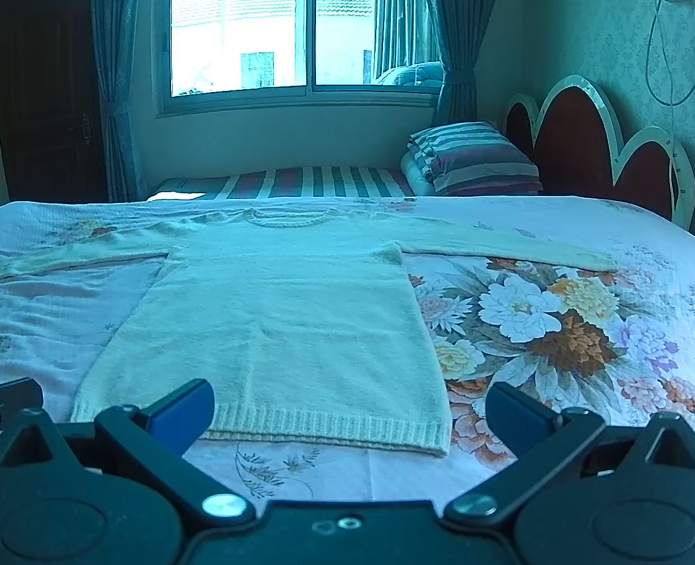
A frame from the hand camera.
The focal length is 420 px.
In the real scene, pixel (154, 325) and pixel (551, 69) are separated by 218 cm, point to point.
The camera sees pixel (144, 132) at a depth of 212 cm.
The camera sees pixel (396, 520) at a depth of 5 cm.
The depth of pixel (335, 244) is 69 cm.
